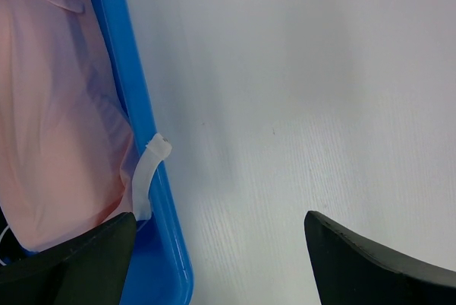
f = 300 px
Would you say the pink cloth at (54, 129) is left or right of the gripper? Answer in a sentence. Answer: From the hand's current position, the pink cloth at (54, 129) is to the left.
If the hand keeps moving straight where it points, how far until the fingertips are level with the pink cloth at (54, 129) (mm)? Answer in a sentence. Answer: Looking down the gripper's axis, the fingertips are behind the pink cloth at (54, 129) by 127 mm.
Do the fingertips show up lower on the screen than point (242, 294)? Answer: No.
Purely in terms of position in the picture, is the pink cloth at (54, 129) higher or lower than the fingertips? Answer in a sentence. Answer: The pink cloth at (54, 129) is higher in the picture.
